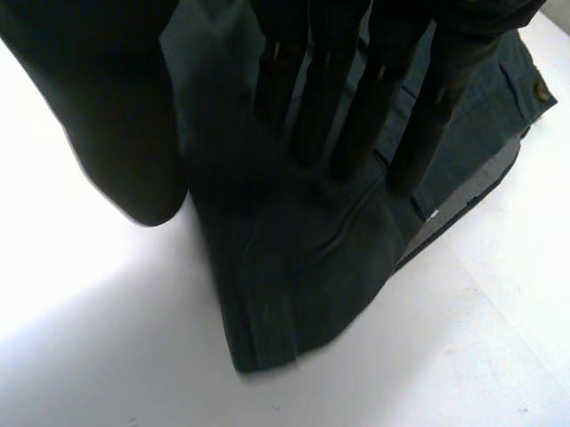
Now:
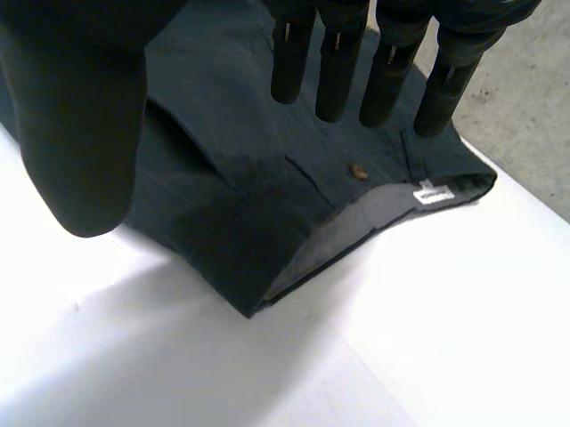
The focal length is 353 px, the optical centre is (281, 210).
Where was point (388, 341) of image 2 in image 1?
[543, 316]
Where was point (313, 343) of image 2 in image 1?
[474, 313]
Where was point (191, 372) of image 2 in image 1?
[379, 330]
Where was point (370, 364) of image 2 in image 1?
[527, 337]
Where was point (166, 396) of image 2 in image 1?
[364, 348]
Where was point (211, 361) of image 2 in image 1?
[394, 322]
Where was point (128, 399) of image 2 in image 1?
[336, 348]
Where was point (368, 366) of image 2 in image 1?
[525, 339]
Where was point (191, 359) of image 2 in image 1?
[378, 319]
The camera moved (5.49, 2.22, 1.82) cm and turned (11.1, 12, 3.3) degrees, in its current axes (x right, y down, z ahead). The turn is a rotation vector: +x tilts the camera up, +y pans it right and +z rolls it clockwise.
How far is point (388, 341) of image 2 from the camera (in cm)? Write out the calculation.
Match in image 1: (543, 316)
Lens distortion: small
With the camera's turn undone = (543, 316) rotated by (-11.1, -12, -3.3) degrees = (463, 364)
Parallax in x = 463 - 388 = 75 px
Pixels from centre = 463 - 281 = 182 px
Depth = (focal length · move right - pixels from centre · move ahead) / parallax = (353 · 5.49 - 182 · 1.82) / 75 = (1937.97 - 331.24) / 75 = 1606.73 / 75 = 21.4 cm
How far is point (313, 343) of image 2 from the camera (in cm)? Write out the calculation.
Match in image 1: (474, 313)
Lens distortion: small
With the camera's turn undone = (474, 313) rotated by (-11.1, -12, -3.3) degrees = (404, 370)
Parallax in x = 404 - 313 = 91 px
Pixels from centre = 404 - 281 = 123 px
Depth = (focal length · move right - pixels from centre · move ahead) / parallax = (353 · 5.49 - 123 · 1.82) / 91 = (1937.97 - 223.86) / 91 = 1714.11 / 91 = 18.8 cm
